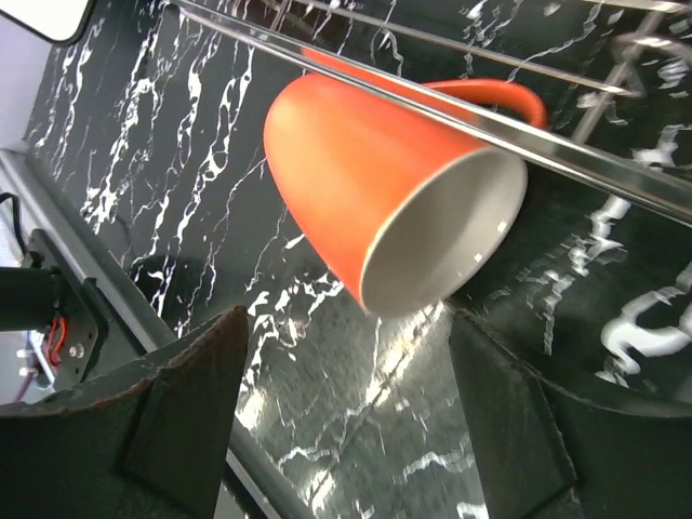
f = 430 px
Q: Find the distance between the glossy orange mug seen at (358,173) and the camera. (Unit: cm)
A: Around 15.1 cm.
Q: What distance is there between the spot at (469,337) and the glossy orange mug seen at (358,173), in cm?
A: Estimated: 6.8 cm.
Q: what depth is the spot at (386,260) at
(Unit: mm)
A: It's roughly 161 mm from the lens.
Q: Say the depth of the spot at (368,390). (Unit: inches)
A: Depth: 9.1 in.
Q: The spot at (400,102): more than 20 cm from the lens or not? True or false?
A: false
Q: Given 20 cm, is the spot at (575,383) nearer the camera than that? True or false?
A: true
